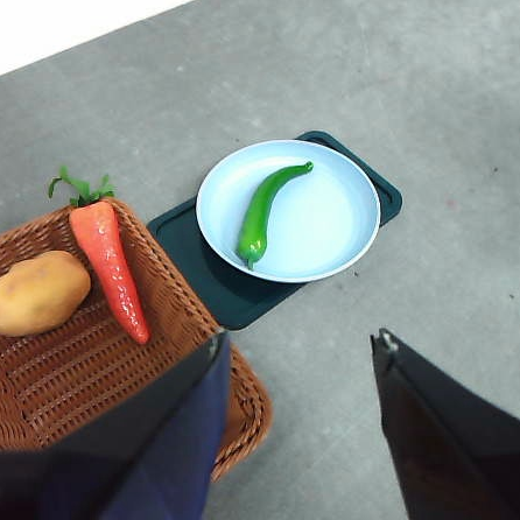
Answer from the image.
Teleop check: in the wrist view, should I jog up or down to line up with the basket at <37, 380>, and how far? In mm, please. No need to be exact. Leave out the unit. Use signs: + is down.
+204
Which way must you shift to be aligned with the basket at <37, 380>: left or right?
left
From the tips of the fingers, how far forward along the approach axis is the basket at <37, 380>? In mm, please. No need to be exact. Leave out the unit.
275
